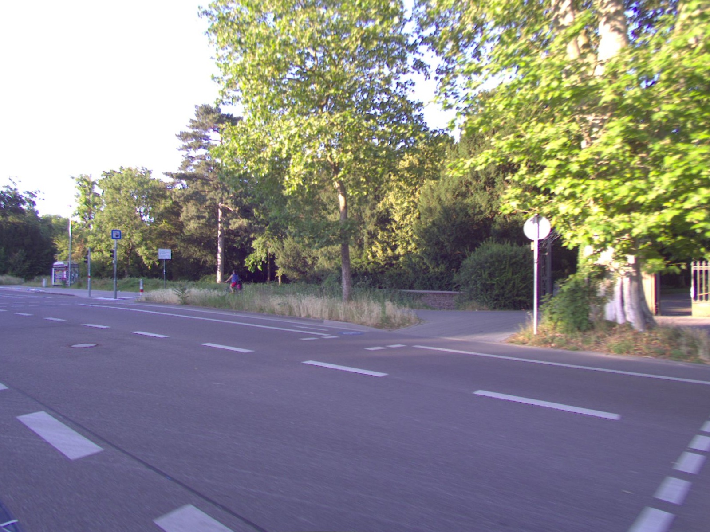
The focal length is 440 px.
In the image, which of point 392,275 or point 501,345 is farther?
point 392,275

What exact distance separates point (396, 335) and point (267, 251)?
53.3 metres

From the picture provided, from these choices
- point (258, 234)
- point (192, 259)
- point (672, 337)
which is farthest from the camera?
point (192, 259)

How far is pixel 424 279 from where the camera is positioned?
113 feet

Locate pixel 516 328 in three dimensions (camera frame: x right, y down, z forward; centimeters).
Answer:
(481, 182, 1363)

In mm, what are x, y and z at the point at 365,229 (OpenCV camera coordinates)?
(340, -1257, 15746)

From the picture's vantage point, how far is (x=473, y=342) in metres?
11.4

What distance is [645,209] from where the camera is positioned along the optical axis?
369 inches

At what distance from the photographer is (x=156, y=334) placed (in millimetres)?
11007

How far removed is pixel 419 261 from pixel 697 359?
2567 cm

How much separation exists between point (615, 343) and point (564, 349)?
1005mm

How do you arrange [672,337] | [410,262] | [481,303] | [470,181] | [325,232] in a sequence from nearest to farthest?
[672,337] < [325,232] < [481,303] < [470,181] < [410,262]

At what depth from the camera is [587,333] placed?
1062 cm

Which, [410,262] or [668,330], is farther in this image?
[410,262]

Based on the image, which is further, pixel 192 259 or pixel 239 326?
pixel 192 259

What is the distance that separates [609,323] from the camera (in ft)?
35.0

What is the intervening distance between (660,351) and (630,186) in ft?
11.0

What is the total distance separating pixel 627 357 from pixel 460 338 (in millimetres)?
3683

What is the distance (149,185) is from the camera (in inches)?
2441

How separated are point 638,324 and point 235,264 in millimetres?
68519

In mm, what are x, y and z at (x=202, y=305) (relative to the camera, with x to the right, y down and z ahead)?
(-6852, 1726, 19430)

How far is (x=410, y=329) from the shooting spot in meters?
13.6

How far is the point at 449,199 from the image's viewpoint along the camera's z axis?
3026cm
